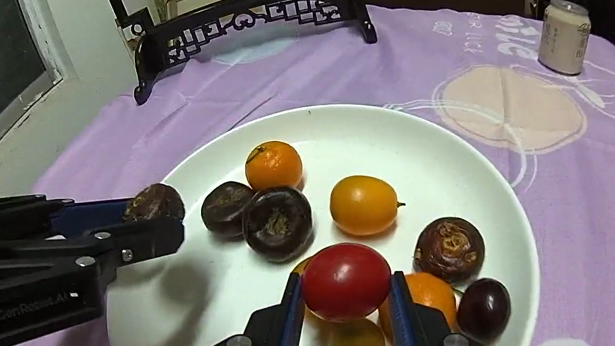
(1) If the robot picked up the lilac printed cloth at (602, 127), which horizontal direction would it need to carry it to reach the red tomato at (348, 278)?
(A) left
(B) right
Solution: A
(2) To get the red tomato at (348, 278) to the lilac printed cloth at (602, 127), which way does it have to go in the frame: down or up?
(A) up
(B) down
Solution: A
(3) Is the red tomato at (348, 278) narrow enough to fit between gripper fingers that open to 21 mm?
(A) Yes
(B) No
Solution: B
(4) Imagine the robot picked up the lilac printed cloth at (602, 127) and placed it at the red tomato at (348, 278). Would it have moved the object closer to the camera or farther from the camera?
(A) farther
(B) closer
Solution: B
